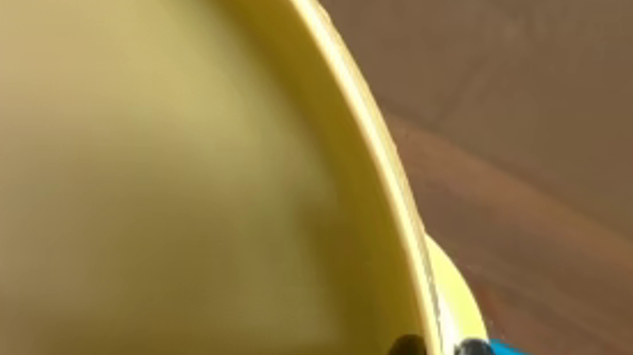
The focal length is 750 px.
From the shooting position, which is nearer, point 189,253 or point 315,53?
point 315,53

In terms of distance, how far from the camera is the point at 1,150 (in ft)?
0.415

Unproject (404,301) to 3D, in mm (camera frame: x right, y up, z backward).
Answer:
(11, -15, -94)

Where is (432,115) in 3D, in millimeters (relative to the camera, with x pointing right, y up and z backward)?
(104, 55, -651)

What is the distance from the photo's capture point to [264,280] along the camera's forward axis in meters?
0.110

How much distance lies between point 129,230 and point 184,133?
19 mm

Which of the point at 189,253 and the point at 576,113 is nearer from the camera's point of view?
the point at 189,253

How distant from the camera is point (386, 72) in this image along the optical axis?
2.078 feet

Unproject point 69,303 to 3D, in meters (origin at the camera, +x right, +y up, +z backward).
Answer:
(-0.038, -0.019, -0.127)

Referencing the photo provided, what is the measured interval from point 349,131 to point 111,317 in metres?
0.053

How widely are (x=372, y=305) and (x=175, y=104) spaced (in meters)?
0.040

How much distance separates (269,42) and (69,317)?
0.191ft

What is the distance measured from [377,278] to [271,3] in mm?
38

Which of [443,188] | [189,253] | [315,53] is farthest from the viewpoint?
[443,188]

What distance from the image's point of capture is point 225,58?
0.105 meters

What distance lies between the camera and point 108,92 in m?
0.115

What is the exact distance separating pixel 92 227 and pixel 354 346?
4.5 centimetres

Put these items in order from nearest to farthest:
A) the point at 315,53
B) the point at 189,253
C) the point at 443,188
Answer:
the point at 315,53, the point at 189,253, the point at 443,188

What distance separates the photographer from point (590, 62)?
595mm

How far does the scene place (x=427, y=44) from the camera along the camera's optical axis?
61.2cm

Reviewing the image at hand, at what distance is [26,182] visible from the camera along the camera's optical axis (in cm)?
12.6

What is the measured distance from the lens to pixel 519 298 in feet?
1.786
